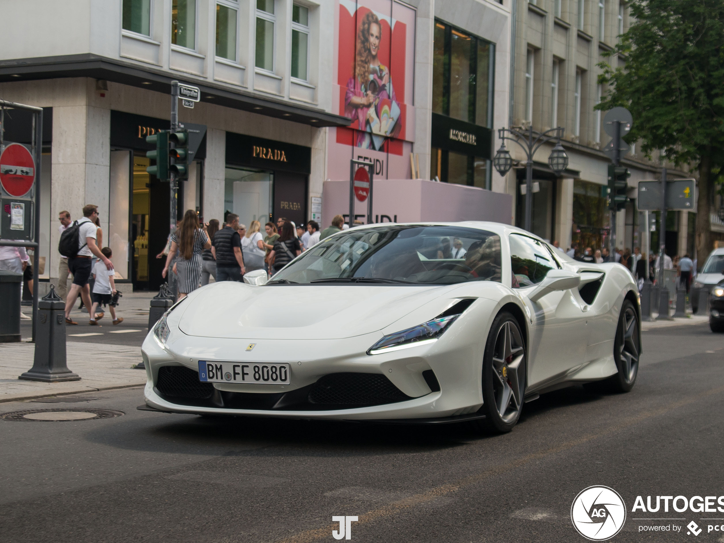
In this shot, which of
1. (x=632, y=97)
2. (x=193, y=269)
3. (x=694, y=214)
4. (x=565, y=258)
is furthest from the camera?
(x=694, y=214)

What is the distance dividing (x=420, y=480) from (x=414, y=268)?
1955 millimetres

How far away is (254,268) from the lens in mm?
16656

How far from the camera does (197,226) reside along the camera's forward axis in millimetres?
13849

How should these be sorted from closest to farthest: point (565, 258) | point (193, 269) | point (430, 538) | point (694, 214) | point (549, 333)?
1. point (430, 538)
2. point (549, 333)
3. point (565, 258)
4. point (193, 269)
5. point (694, 214)

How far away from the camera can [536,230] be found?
4161 cm

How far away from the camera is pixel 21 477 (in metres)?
4.48

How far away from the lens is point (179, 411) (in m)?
5.38

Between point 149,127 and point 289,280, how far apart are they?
16343 mm

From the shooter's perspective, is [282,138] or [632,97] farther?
[632,97]

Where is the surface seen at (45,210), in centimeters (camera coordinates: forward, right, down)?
(2091, -709, -136)

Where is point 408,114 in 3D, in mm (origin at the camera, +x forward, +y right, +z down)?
(31142, 1547, -5203)

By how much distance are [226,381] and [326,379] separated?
55cm

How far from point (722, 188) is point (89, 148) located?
22.9 m

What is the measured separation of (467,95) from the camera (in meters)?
35.2

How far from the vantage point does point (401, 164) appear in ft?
102

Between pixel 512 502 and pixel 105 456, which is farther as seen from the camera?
pixel 105 456

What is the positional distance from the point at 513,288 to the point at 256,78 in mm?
19183

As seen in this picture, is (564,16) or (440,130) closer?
(440,130)

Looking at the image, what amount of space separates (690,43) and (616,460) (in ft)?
94.3

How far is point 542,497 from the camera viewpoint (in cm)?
422

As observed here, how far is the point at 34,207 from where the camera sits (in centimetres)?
1154

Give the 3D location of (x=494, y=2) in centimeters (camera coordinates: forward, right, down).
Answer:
(3644, 512, -1039)
